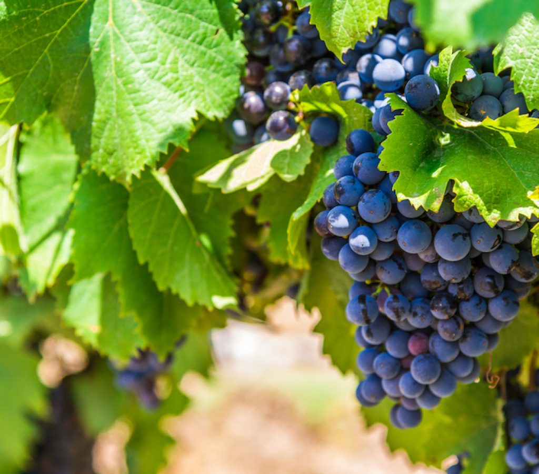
For this image, determine the depth of the green grape leaf at (121, 261).
=> Roughly 42.3 centimeters
For my lab report, what is the width of the single grape at (452, 243)?
=> Roughly 1.4 centimeters
What's the distance from my viewpoint to the small twig at (490, 376)?
=> Roughly 41.6 centimeters
